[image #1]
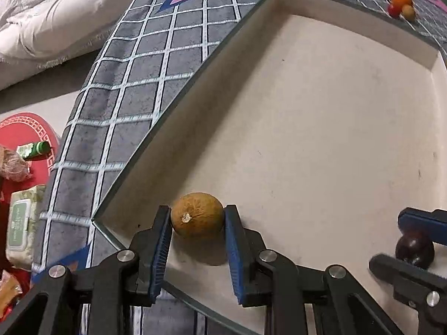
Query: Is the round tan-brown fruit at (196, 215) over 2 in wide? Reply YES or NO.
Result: NO
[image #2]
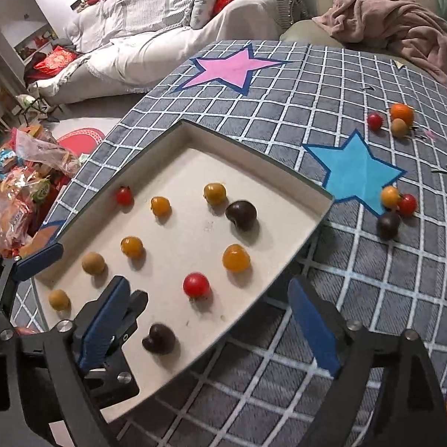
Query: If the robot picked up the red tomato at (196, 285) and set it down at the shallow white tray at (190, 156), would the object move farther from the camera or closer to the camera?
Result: Farther
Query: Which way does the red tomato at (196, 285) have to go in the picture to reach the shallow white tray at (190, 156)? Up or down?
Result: Up
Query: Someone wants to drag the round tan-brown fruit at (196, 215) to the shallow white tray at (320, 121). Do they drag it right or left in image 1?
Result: Right
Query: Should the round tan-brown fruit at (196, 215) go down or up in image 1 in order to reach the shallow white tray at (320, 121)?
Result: Up
